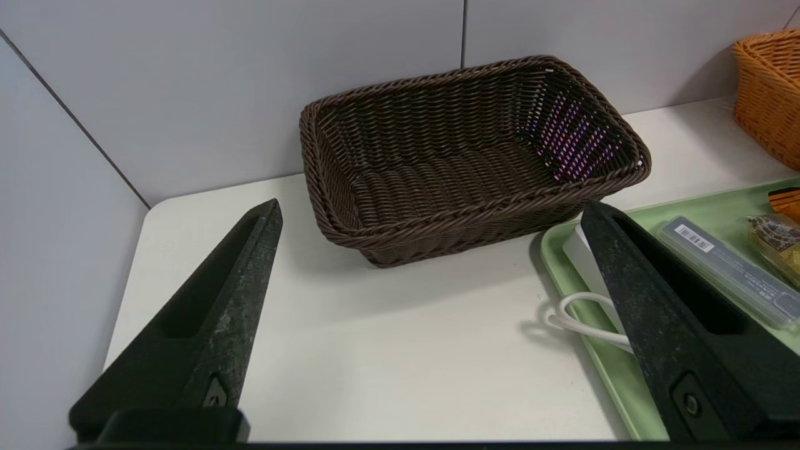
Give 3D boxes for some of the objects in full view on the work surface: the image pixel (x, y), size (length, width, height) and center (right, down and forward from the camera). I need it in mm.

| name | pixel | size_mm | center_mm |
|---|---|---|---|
| dark brown wicker basket | [400, 172] | [294, 196, 106] | [62, -52, 417] |

